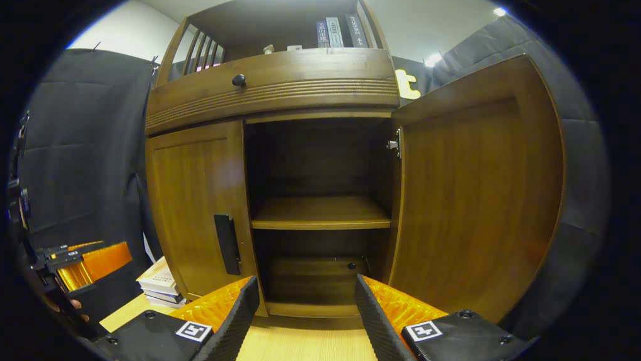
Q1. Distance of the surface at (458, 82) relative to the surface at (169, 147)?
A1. Approximately 0.441 metres.

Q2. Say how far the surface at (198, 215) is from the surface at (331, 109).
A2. Approximately 0.310 metres.

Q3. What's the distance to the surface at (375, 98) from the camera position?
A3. Approximately 0.276 metres.

